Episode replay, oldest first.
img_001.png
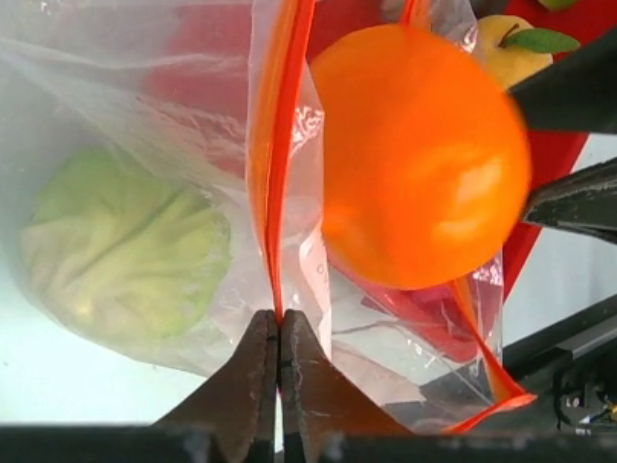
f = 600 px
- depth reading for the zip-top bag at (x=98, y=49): 31 centimetres.
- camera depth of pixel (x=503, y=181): 18 centimetres.
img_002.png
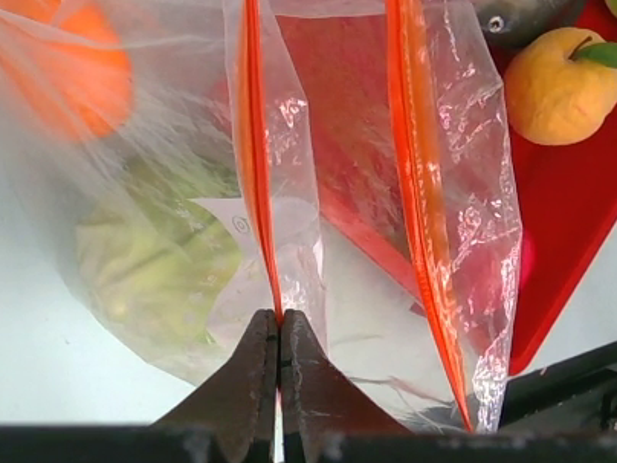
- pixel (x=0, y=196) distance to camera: 30 centimetres.
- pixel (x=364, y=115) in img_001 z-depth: 18 centimetres.
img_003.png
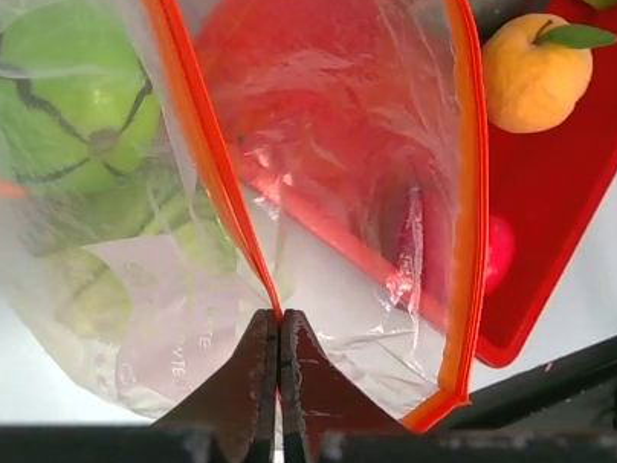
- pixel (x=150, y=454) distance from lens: 3 centimetres.
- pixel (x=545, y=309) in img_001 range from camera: 60 centimetres.
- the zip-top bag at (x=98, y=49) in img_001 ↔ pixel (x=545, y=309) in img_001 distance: 48 centimetres.
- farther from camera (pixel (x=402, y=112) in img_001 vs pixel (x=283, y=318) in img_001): Pixel (x=402, y=112) in img_001.
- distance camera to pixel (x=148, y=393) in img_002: 36 centimetres.
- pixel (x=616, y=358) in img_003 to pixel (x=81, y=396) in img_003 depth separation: 25 centimetres.
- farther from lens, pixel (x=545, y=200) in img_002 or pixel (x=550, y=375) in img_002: Pixel (x=550, y=375) in img_002.
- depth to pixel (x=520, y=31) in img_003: 41 centimetres.
